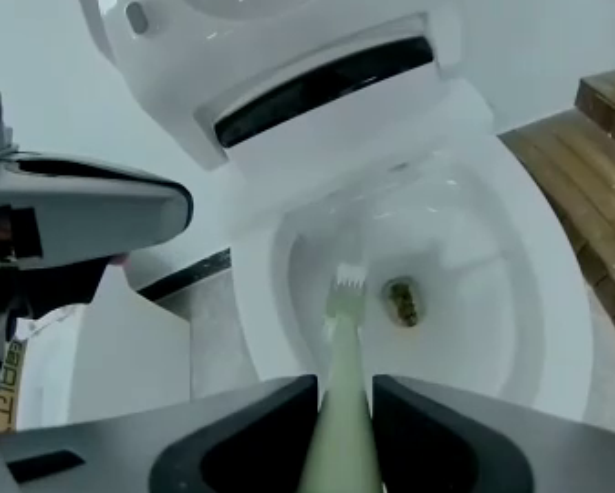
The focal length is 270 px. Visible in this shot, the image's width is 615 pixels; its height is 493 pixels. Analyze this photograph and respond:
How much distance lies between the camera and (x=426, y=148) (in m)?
0.342

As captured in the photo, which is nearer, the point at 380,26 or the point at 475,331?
the point at 380,26

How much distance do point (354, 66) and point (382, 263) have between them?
1.102 feet

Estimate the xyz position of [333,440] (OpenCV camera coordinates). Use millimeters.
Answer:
(8, 69, 87)

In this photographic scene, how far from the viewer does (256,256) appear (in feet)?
1.231

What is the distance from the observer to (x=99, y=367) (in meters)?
0.523

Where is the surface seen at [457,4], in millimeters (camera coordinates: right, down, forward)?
(171, -294, 238)

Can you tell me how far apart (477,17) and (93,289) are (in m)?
0.754

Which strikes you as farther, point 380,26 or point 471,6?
point 471,6

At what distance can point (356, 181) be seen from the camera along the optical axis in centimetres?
36.7

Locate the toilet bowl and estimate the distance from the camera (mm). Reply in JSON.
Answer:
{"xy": [528, 331], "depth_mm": 226}

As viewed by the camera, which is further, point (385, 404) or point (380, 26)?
point (380, 26)

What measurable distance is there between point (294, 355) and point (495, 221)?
29.0cm

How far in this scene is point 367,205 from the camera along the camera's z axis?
0.470 metres

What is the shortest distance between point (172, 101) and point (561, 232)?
46.4 cm

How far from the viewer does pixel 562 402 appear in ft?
0.514

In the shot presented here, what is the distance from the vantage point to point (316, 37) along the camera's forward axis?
0.891 ft

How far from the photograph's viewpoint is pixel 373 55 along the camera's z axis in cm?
30.2
